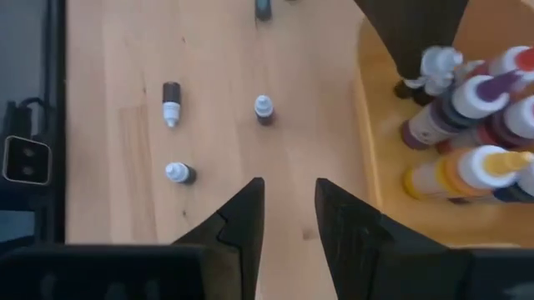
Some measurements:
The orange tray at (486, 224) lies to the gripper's right.
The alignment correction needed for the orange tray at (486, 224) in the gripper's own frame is 19 cm right and 10 cm down.
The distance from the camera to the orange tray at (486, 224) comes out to 25 cm.
